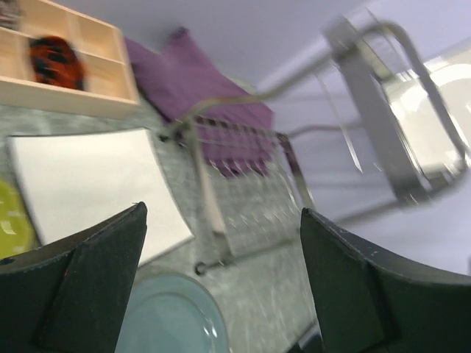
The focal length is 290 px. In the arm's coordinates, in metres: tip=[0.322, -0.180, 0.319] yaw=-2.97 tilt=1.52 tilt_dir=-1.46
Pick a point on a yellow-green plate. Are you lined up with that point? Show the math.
Yellow-green plate: pixel (17, 234)
Where the gripper would land, going straight down: (43, 298)
Offset right in the picture: about -0.051 m
Offset up in the picture: about 0.055 m
Picture right, in the arm's axes = (cos(yaw), sin(yaw)) = (cos(-2.97), sin(-2.97)) = (-0.985, -0.171)
Picture up, in the arm's axes = (-sin(yaw), cos(yaw)) = (0.171, -0.985)
Move = offset right * picture right + offset up * picture up = -0.051 * (-0.985, -0.171) + 0.055 * (0.171, -0.985) = (0.060, -0.045) m
New position = tip + move = (0.322, -0.180) + (0.060, -0.045) = (0.382, -0.225) m
Length of the move = sqrt(0.060^2 + (-0.045)^2) = 0.075 m
Lined up (within 0.02 m)? 0.075 >= 0.02, so no
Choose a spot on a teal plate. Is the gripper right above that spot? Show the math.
Teal plate: pixel (172, 316)
Where the gripper would land, going straight down: (43, 298)
Offset right in the picture: about 0.172 m
Offset up in the picture: about 0.003 m
Picture right, in the arm's axes = (cos(yaw), sin(yaw)) = (cos(-2.97), sin(-2.97)) = (-0.985, -0.171)
Picture up, in the arm's axes = (-sin(yaw), cos(yaw)) = (0.171, -0.985)
Move = offset right * picture right + offset up * picture up = 0.172 * (-0.985, -0.171) + 0.003 * (0.171, -0.985) = (-0.169, -0.032) m
New position = tip + move = (0.322, -0.180) + (-0.169, -0.032) = (0.153, -0.212) m
Length of the move = sqrt((-0.169)^2 + (-0.032)^2) = 0.172 m
Lined up (within 0.02 m)? 0.172 >= 0.02, so no
